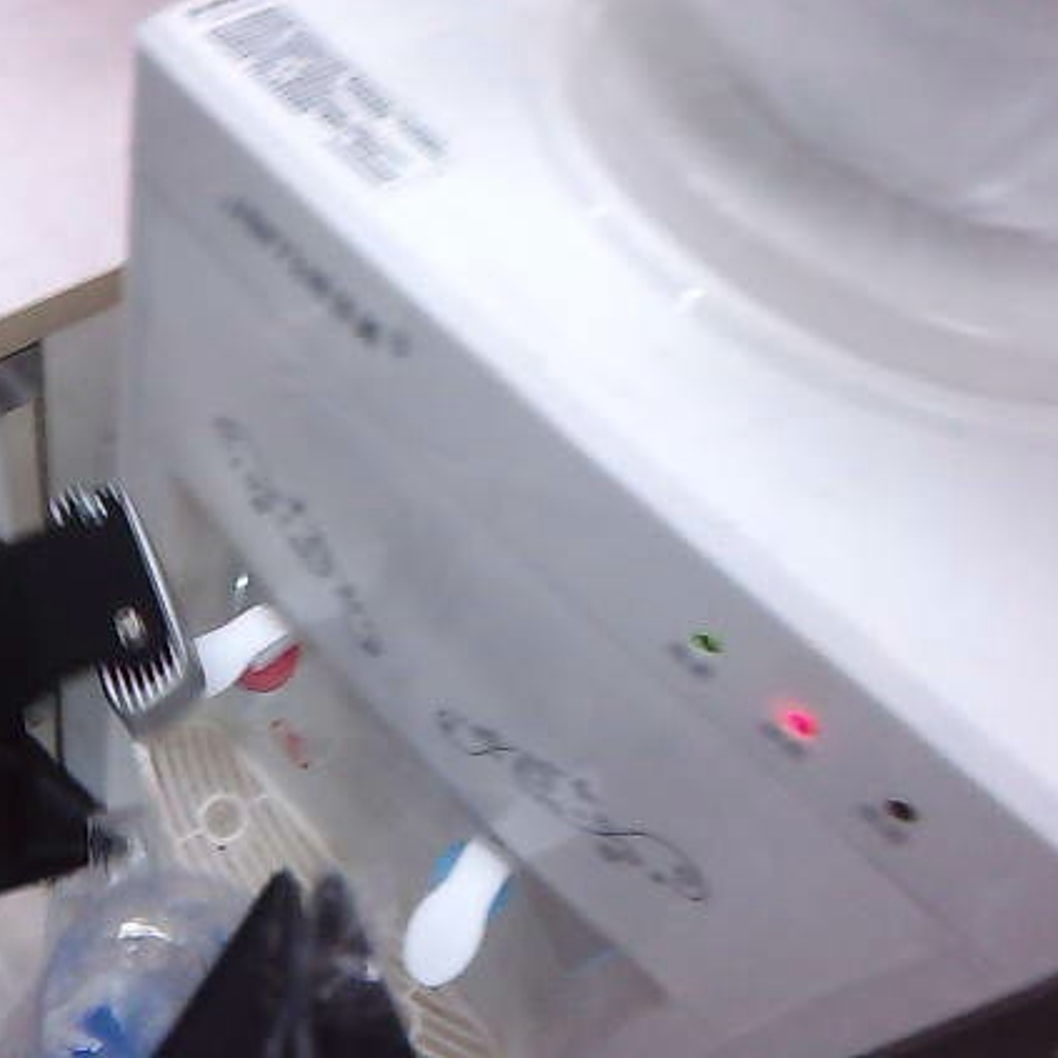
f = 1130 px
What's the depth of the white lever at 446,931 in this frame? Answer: 33cm.
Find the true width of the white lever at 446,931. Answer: 2cm.
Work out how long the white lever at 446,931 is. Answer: 5cm.
